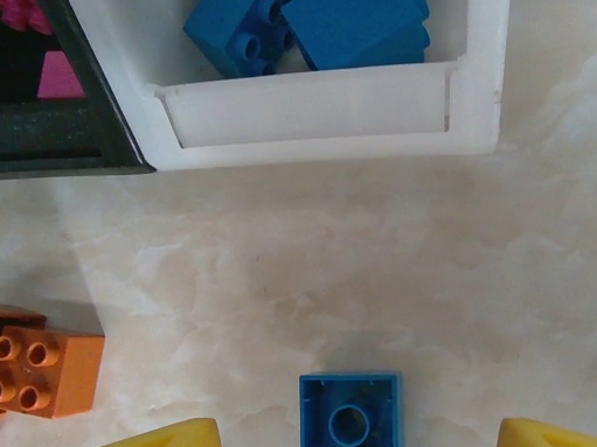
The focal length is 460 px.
Prompt: If the small blue plastic brick at (237, 27) drifted to the left in the image and the small orange brick at (46, 371) didn't move, would the two get closer horizontally?
A. yes B. no
Response: A. yes

Prompt: Suppose an object were set at the exact midpoint of the small blue plastic brick at (237, 27) and the small orange brick at (46, 371). Would it show up right of the small blue plastic brick at (237, 27) in the image?
A. yes B. no
Response: B. no

